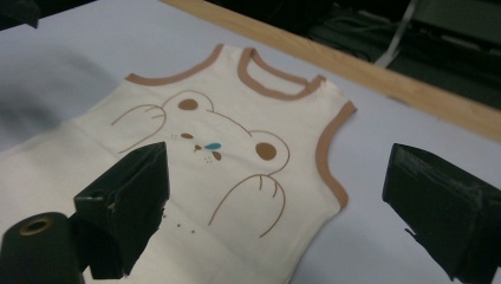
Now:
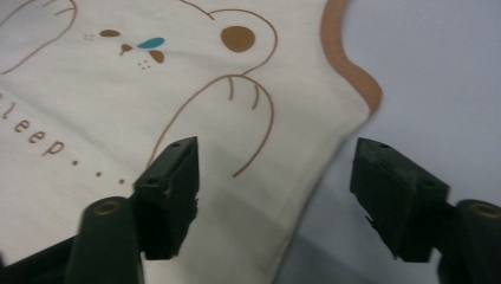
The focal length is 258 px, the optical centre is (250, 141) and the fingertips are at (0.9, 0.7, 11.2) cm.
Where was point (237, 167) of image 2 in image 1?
[262, 232]
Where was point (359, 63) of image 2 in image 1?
[336, 177]
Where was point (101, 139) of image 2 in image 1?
[180, 203]
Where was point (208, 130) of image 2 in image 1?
[246, 206]
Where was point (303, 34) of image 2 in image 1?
[305, 154]
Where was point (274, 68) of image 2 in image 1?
[287, 173]
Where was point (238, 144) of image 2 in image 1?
[263, 217]
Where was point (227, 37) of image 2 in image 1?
[259, 149]
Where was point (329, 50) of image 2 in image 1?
[319, 166]
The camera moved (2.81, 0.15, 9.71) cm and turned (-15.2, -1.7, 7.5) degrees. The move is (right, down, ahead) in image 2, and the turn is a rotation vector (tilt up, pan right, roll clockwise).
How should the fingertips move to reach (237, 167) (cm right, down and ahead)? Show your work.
In image 1: (262, 232)
Lens distortion: small
Without the rotation = (262, 232) rotated by (15.2, 1.7, -7.5) degrees = (276, 158)
Parallax in x = 276 - 237 = 39 px
Pixels from centre = 276 - 250 = 26 px
Depth = (focal length * move right - pixels from centre * move ahead) / parallax = (258 * 2.81 - 26 * 9.71) / 39 = (724.98 - 252.46) / 39 = 472.52 / 39 = 12.1 cm
Right of the camera = (x - centre x) * depth / focal length = (237 - 250) * 12.1 / 258 = -0.6 cm
Down from the camera = (y - centre y) * depth / focal length = (167 - 141) * 12.1 / 258 = 1.2 cm
Offset = (right, down, depth) - fingertips = (-0.6, 1.2, 12.1) - (0.9, 0.7, 11.2) = (-1.5, 0.5, 0.9) cm
Between the fingers? maybe
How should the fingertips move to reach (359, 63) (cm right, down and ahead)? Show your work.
In image 1: (336, 177)
Lens distortion: small
Without the rotation = (336, 177) rotated by (15.2, 1.7, -7.5) degrees = (344, 96)
Parallax in y = 96 - 63 = 33 px
Pixels from centre = 96 - 141 = -45 px
Depth = (focal length * move down - pixels from centre * move ahead) / parallax = (258 * 0.15 - (-45) * 9.71) / 33 = (38.7 - (-436.95)) / 33 = 475.65 / 33 = 14.4 cm
Right of the camera = (x - centre x) * depth / focal length = (359 - 250) * 14.4 / 258 = 6.1 cm
Down from the camera = (y - centre y) * depth / focal length = (63 - 141) * 14.4 / 258 = -4.4 cm
Offset = (right, down, depth) - fingertips = (6.1, -4.4, 14.4) - (0.9, 0.7, 11.2) = (5.2, -5.1, 3.2) cm
Between the fingers? no
